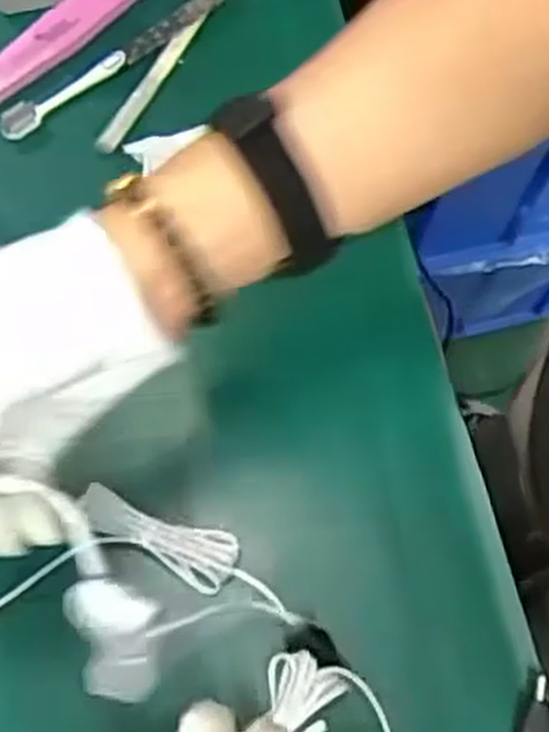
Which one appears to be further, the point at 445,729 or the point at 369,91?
the point at 445,729

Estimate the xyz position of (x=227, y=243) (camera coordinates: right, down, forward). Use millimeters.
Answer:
(-17, -43, 321)

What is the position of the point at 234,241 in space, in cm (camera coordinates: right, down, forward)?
(-1.4, -4.4, 32.2)

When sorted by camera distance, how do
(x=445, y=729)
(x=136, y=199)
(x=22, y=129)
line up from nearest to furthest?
(x=136, y=199)
(x=445, y=729)
(x=22, y=129)

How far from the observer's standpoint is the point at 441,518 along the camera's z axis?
1.749 ft

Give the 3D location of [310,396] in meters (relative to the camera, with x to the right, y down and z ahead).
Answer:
(0.021, 0.016, 0.549)

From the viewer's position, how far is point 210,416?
552 mm

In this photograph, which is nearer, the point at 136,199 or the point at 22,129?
the point at 136,199

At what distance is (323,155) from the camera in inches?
12.85

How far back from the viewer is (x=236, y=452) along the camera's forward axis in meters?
0.554

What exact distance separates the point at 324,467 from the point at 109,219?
0.898 feet

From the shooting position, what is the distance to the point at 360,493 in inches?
21.49

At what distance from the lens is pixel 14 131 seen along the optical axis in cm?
55.0

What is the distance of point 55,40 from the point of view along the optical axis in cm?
56.6

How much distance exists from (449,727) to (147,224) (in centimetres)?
31.9

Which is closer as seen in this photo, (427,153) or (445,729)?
(427,153)

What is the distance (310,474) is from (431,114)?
27.4 cm

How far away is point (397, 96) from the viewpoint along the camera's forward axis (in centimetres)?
32.1

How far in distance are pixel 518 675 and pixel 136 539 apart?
7.93 inches

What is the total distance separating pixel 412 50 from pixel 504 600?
30.9 cm

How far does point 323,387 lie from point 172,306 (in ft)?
0.777

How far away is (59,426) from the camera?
344 millimetres

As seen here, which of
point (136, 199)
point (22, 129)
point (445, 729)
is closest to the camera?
point (136, 199)
